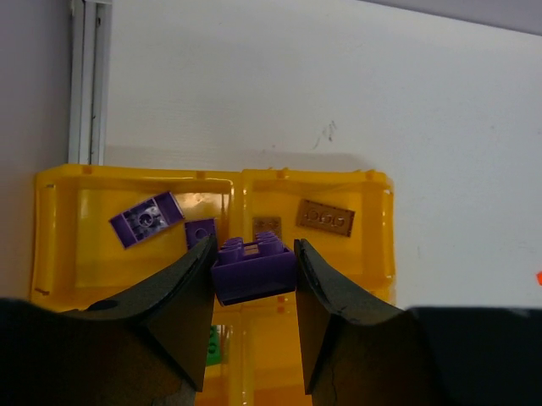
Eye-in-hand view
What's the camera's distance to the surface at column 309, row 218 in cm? approximately 36.6cm
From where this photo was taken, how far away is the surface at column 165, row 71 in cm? approximately 35.4cm
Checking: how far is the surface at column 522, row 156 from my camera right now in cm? approximately 46.3cm
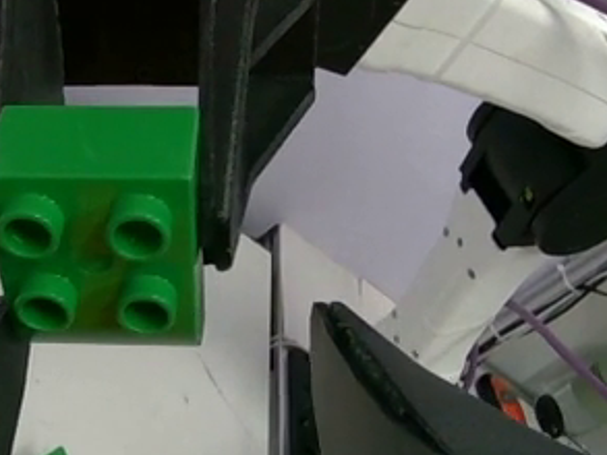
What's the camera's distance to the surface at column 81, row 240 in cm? approximately 11.8cm
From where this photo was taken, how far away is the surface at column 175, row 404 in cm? approximately 65.1cm
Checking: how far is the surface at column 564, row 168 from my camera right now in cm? approximately 45.9cm
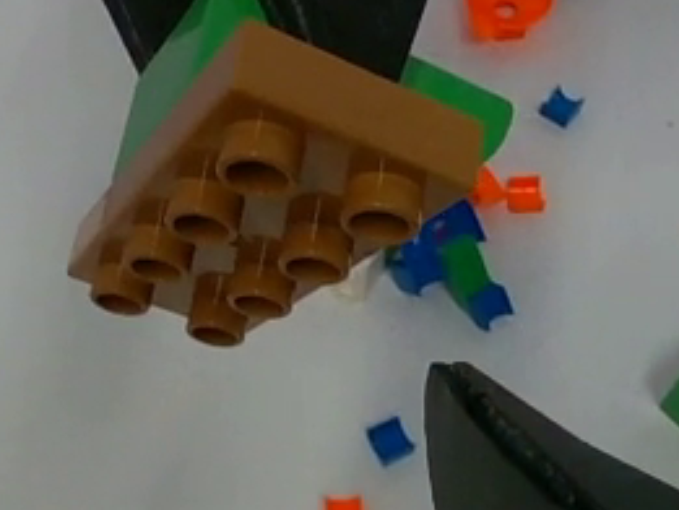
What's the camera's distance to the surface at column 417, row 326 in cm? approximately 47.8cm
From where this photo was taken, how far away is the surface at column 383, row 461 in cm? approximately 44.1cm
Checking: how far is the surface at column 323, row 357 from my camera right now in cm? approximately 47.0cm
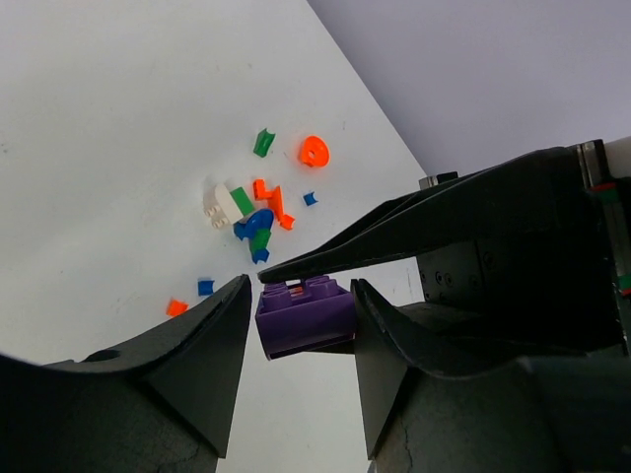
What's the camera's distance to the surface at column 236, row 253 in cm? approximately 45.7cm
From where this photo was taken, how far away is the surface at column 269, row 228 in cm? approximately 47.2cm
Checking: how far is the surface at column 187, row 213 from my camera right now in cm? approximately 42.8cm
